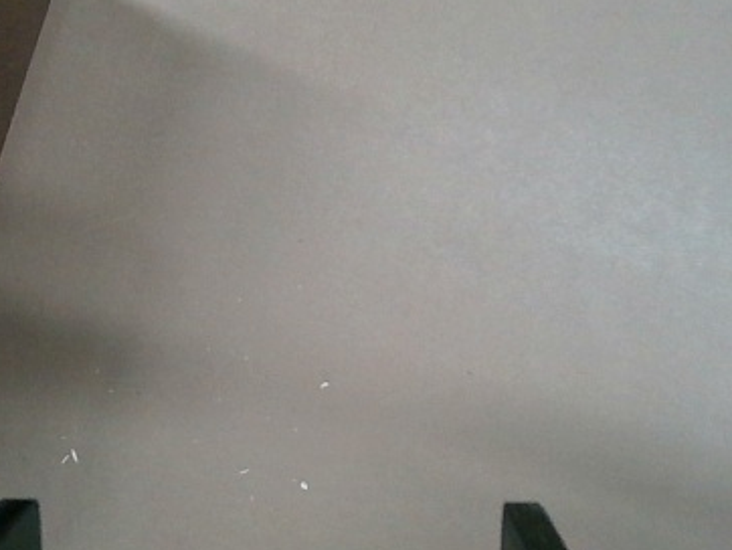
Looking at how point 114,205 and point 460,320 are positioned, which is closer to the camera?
point 114,205

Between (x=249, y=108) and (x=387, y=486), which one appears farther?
(x=387, y=486)

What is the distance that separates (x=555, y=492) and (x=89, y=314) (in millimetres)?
262

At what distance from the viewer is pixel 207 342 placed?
0.40 metres

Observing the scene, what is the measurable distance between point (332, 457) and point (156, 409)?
0.10 m

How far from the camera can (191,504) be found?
1.331 ft

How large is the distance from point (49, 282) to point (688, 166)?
0.34 m

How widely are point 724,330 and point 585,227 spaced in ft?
0.32

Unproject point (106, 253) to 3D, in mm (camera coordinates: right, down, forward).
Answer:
(-130, -11, 386)

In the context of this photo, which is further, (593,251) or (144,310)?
(593,251)

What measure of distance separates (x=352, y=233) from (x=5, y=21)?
0.19 m

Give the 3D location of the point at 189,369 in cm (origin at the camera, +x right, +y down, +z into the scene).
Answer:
(-9.1, 4.8, 39.8)

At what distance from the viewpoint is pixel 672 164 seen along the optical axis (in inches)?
16.52

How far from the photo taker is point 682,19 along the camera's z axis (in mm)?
412

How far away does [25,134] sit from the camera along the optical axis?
0.37 m

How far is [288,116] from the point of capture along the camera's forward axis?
0.39 meters

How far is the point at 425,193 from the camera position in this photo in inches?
15.92

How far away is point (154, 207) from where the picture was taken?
0.39 metres

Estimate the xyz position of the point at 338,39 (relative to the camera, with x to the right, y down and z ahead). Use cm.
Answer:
(-1.4, -11.8, 39.0)

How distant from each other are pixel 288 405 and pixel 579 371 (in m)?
0.15

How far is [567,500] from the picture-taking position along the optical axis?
0.43 m
